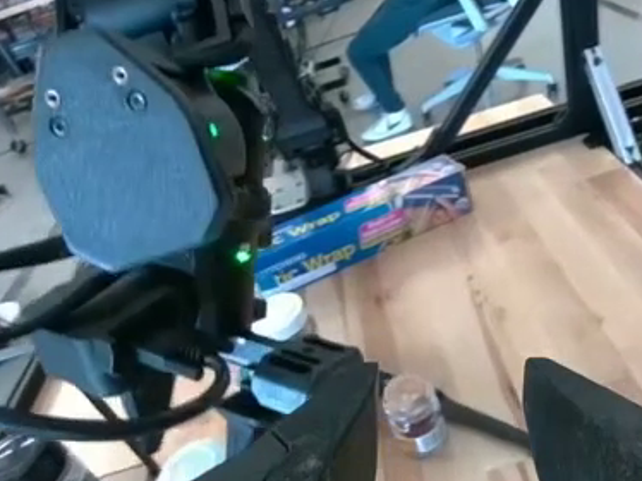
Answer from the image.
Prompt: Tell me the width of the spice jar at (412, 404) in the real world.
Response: 3.8 cm.

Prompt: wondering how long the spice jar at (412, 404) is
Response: 6.4 cm.

